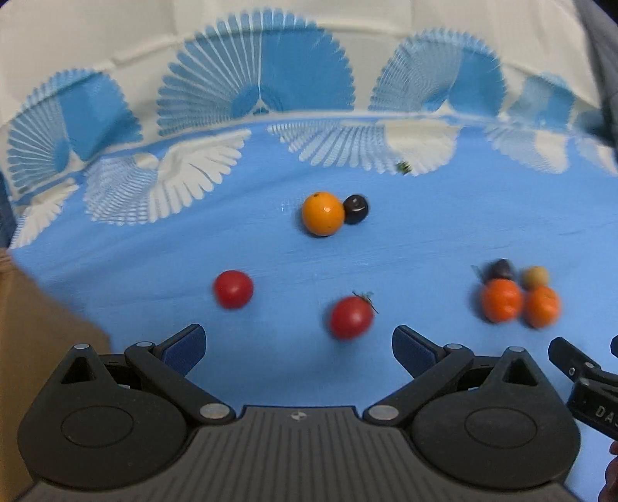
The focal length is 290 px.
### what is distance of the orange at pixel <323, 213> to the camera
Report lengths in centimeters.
24.5 centimeters.

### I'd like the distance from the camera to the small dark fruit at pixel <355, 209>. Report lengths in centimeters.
25.5 centimeters.

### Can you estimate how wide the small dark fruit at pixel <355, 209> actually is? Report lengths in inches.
0.9 inches.

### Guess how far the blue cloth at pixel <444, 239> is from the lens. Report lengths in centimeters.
25.4 centimeters.

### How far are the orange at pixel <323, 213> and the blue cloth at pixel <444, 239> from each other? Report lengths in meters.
0.123 meters.

